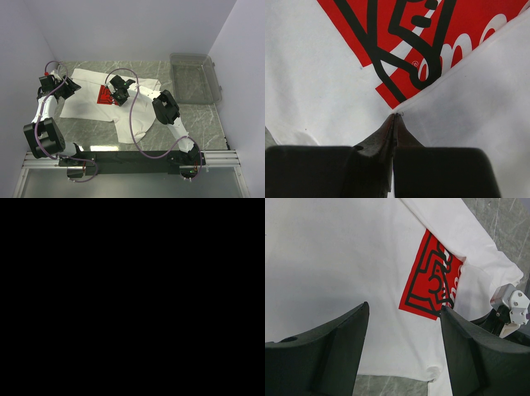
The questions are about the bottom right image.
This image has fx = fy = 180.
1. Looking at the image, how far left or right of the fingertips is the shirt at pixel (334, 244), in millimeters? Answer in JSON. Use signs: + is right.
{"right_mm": -99}
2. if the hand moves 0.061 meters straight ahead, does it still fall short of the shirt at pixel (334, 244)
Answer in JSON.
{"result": true}
